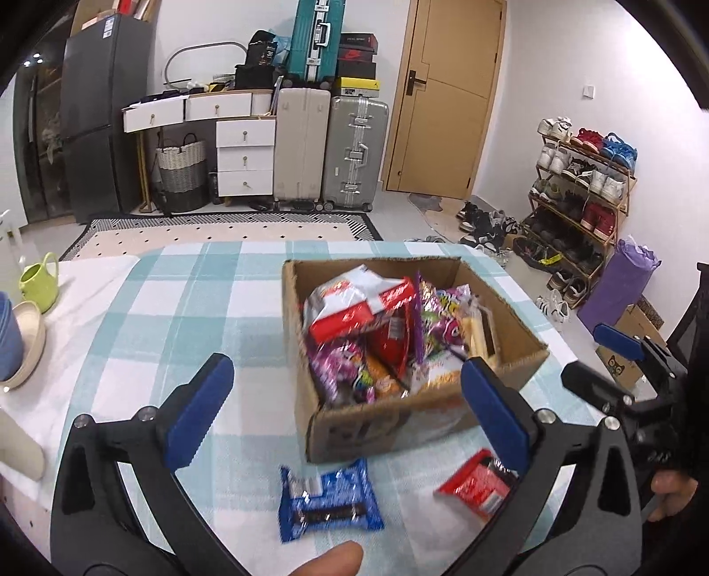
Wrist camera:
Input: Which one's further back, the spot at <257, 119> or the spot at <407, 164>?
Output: The spot at <407, 164>.
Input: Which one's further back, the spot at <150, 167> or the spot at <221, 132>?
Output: The spot at <150, 167>.
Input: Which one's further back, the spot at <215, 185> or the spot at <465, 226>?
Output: The spot at <465, 226>.
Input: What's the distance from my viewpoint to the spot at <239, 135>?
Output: 167cm.
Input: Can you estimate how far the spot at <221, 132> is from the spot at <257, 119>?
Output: 29cm.
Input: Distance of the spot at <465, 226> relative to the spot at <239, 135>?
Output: 212cm.
